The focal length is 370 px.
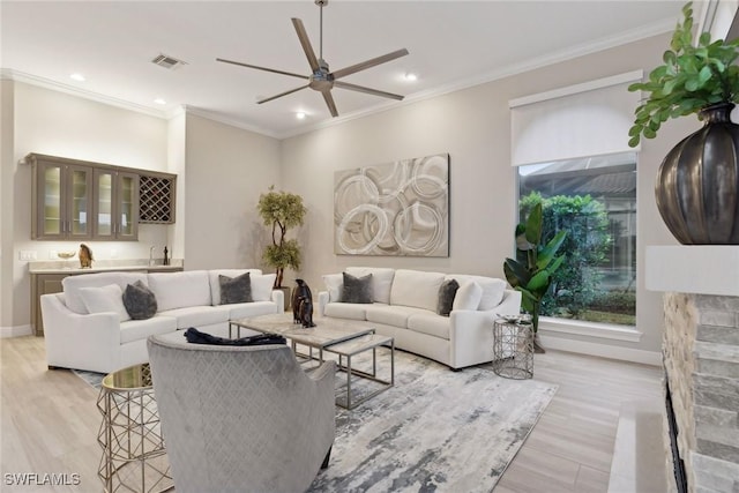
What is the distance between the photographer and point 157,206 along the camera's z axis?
5992 millimetres

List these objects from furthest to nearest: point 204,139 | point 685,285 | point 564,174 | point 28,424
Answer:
point 204,139 > point 564,174 > point 28,424 > point 685,285

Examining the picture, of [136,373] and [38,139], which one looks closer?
[136,373]

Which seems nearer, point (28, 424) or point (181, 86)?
point (28, 424)

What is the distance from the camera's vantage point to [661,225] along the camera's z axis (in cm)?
366

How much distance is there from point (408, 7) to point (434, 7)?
25cm

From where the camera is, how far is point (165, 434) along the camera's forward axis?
61.7 inches

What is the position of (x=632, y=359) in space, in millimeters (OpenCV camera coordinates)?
(2736, 1179, 3820)

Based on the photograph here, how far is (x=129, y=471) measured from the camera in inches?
79.3

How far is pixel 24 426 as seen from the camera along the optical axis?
2.48 m

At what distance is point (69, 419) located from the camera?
2.59 metres

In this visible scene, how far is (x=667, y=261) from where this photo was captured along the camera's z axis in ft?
3.39

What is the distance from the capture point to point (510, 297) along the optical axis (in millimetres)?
4012

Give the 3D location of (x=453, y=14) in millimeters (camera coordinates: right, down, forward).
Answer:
(804, -2230, 3523)

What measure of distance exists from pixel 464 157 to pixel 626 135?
181cm

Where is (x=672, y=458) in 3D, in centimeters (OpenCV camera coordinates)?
(115, 80, 139)

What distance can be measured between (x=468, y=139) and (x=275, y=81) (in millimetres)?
2757

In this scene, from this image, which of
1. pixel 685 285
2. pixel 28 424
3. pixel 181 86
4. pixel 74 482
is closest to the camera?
pixel 685 285

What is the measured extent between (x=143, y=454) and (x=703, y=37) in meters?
2.84

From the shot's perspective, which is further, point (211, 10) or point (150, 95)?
point (150, 95)

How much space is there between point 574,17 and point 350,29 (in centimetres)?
221

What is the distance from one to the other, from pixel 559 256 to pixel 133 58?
18.4ft

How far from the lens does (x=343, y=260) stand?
638cm
